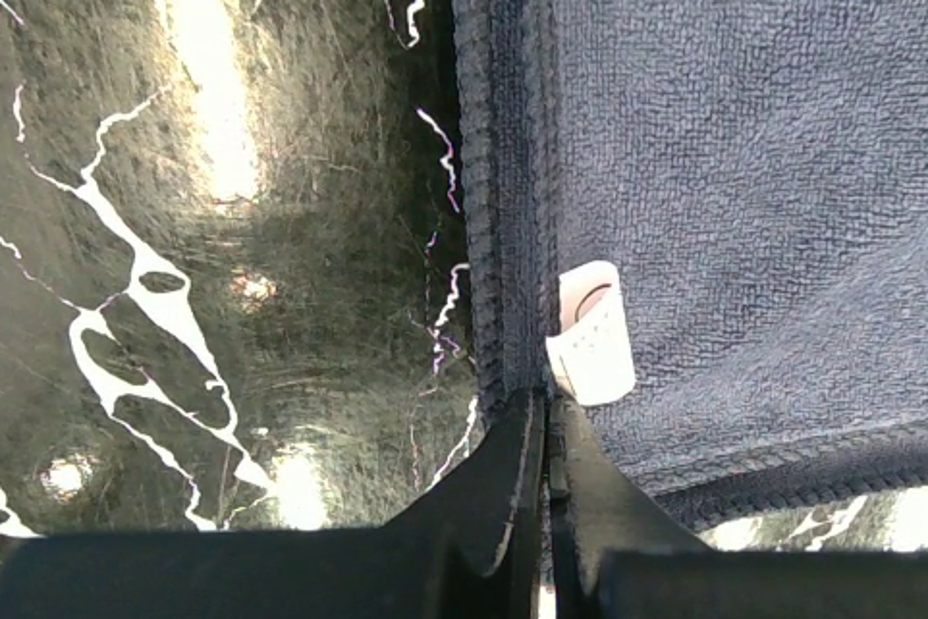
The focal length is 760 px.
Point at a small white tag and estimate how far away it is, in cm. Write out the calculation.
Location: (591, 351)
Edge pixels: (547, 341), (625, 328)
Size in pixels = √((625 - 547)² + (341 - 328)²) = 79 px
Actual size ≈ 1.6 cm
Distance = focal length · actual size / size in pixels = 760 · 1.6 / 79 = 15.4 cm
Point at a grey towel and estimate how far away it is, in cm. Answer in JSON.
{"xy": [849, 95], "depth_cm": 13.2}
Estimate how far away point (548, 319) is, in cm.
14.2
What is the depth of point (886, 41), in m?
0.128
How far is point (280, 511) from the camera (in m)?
0.167
